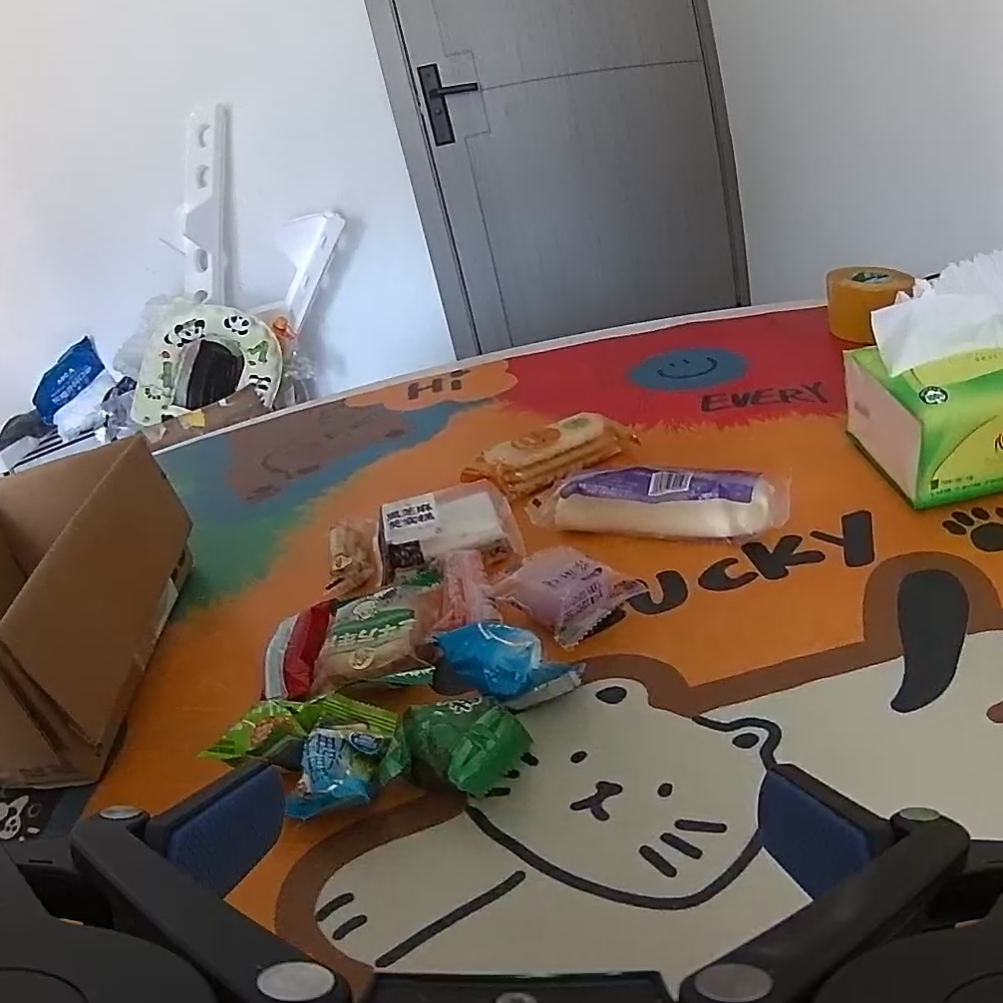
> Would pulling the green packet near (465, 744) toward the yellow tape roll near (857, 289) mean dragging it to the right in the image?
yes
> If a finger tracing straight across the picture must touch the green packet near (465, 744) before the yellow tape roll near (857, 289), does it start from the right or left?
left
